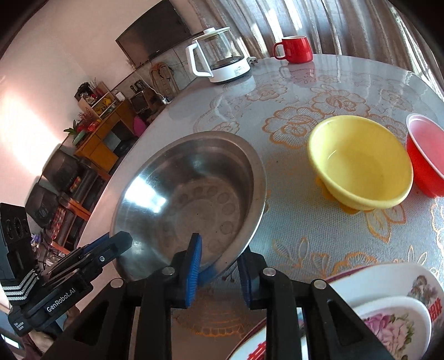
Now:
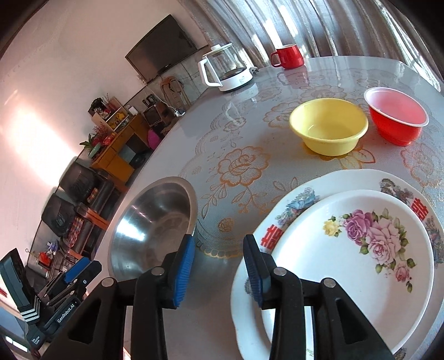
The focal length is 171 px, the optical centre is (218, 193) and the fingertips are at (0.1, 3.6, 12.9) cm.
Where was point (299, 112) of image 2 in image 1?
[319, 132]
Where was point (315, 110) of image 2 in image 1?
[341, 131]
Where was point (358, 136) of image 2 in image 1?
[399, 200]
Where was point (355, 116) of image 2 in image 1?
[394, 153]
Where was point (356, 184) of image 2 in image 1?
[391, 282]
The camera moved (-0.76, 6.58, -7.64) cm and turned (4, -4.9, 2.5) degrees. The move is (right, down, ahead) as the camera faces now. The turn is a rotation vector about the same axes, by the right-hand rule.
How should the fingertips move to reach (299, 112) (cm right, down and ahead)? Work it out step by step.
Same point in image 1: (319, 132)
Lens distortion: large, but it mostly cancels out here
Corrected for the turn = (319, 132) rotated by (-4, 4.9, -2.5) degrees = (334, 137)
Shift in x = 334 - 299 = 35 px
Pixels from centre = 334 - 218 = 116 px
Depth = (focal length * move right - pixels from centre * move ahead) / shift = (171 * (-0.76) - 116 * (-7.64)) / 35 = (-129.96 - (-886.24)) / 35 = 756.28 / 35 = 21.6 cm
Right of the camera ≈ 12.2 cm
Down from the camera ≈ -12.2 cm
From the fingertips = (right, down, depth) - fingertips = (12.2, -12.2, 21.6) - (0.1, 3.6, 12.9) = (12.1, -15.8, 8.7) cm
Between the fingers? no
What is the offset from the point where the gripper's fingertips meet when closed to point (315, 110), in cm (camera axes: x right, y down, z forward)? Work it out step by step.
Same point in image 1: (341, 131)
Lens distortion: large, but it mostly cancels out here
Corrected for the turn = (341, 131) rotated by (-4, 4.9, -2.5) degrees = (358, 135)
Shift in x = 358 - 315 = 43 px
Pixels from centre = 358 - 218 = 140 px
Depth = (focal length * move right - pixels from centre * move ahead) / shift = (171 * (-0.76) - 140 * (-7.64)) / 43 = (-129.96 - (-1069.6)) / 43 = 939.64 / 43 = 21.9 cm
Right of the camera ≈ 15.8 cm
Down from the camera ≈ -13.5 cm
From the fingertips = (right, down, depth) - fingertips = (15.8, -13.5, 21.9) - (0.1, 3.6, 12.9) = (15.7, -17.1, 9.0) cm
Between the fingers? no
